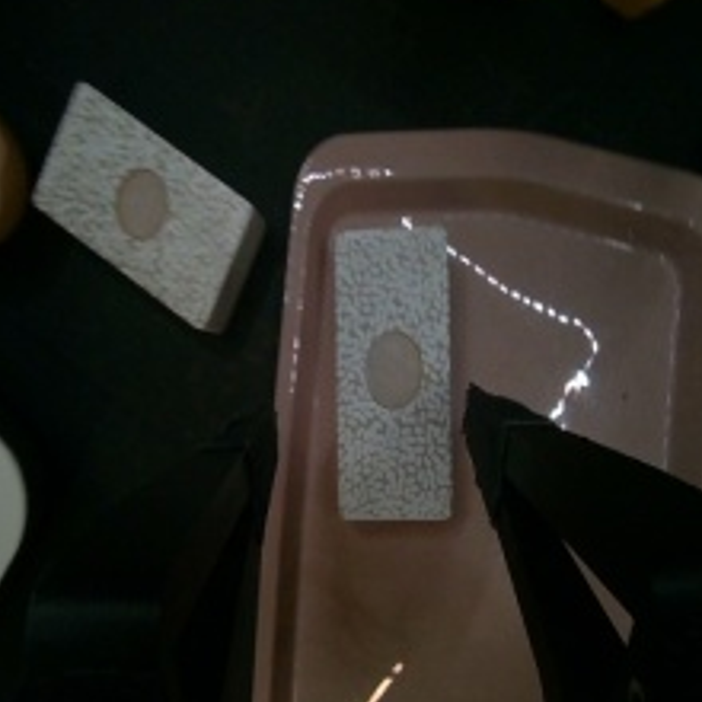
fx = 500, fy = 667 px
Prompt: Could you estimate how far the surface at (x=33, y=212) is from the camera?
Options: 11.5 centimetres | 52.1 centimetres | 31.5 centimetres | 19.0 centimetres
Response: 19.0 centimetres

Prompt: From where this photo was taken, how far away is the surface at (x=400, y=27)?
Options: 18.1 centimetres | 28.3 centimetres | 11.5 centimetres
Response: 18.1 centimetres

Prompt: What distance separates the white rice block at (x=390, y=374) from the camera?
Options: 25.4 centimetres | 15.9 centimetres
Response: 15.9 centimetres

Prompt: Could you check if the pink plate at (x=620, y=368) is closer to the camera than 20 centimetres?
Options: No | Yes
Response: Yes

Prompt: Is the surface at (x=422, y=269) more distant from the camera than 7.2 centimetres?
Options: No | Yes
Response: Yes

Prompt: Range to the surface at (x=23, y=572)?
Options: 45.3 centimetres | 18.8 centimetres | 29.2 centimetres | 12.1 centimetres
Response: 18.8 centimetres

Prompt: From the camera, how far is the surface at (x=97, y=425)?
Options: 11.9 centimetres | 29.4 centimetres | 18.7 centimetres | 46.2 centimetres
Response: 18.7 centimetres

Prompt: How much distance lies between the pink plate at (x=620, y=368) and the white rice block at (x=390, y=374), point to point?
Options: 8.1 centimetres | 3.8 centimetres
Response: 8.1 centimetres

